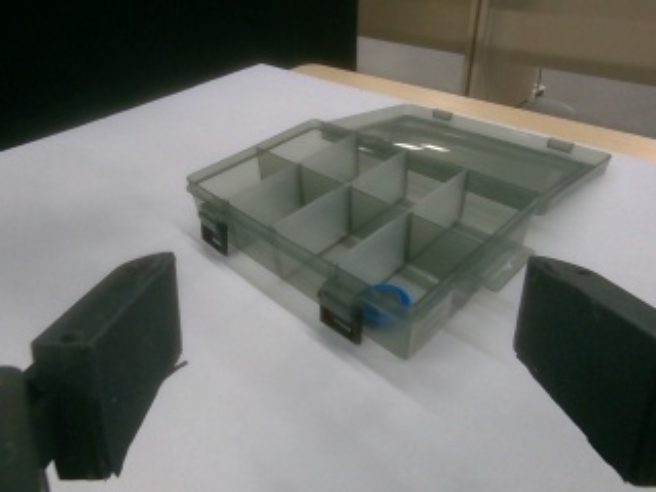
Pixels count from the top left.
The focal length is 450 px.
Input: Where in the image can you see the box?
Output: (273, 251)
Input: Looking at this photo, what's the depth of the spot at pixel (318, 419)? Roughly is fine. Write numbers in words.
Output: Twenty-one centimetres
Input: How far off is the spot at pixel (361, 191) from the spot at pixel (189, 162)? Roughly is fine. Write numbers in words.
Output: Twenty-two centimetres
